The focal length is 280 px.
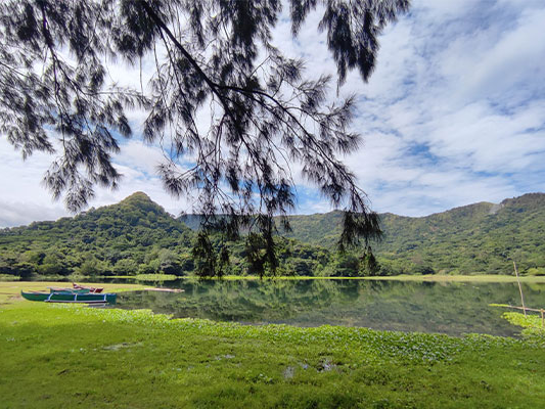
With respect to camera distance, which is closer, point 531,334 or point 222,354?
point 222,354

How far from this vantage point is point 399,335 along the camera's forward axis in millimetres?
9248

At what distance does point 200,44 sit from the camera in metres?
3.14

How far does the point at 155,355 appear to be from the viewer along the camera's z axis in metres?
5.70

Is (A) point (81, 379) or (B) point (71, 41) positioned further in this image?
(A) point (81, 379)

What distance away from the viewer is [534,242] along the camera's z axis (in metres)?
73.6

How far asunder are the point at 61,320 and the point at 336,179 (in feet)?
36.6

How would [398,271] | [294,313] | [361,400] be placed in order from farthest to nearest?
[398,271], [294,313], [361,400]

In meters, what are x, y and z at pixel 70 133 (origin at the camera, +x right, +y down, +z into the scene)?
(-2.83, -0.99, 3.86)

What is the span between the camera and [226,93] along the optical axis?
3.18 m

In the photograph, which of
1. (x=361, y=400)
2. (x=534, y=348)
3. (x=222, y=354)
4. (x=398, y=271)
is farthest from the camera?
(x=398, y=271)

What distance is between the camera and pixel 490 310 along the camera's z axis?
17399 mm

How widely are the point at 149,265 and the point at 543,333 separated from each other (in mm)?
57105

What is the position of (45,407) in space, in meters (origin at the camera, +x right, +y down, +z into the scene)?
(-2.73, 2.45, 3.32)

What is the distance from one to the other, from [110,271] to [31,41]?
57817 mm

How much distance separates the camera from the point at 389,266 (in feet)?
207

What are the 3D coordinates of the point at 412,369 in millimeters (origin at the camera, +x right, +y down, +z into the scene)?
(2799, 3306, 5539)

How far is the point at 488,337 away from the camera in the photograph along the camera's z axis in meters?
9.97

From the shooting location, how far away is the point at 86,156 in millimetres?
3921

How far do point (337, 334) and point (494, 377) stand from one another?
450 cm

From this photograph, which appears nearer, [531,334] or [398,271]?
[531,334]

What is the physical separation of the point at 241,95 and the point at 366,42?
4.60 ft

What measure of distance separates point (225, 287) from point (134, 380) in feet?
97.8
